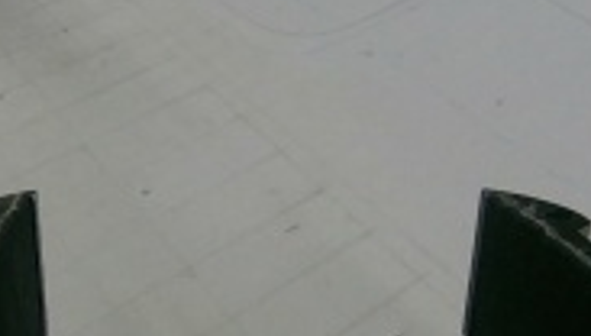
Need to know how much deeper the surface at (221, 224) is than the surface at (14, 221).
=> About 10.8 centimeters
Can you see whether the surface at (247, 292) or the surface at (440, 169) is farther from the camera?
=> The surface at (440, 169)
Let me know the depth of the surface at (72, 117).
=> About 22.4 centimeters
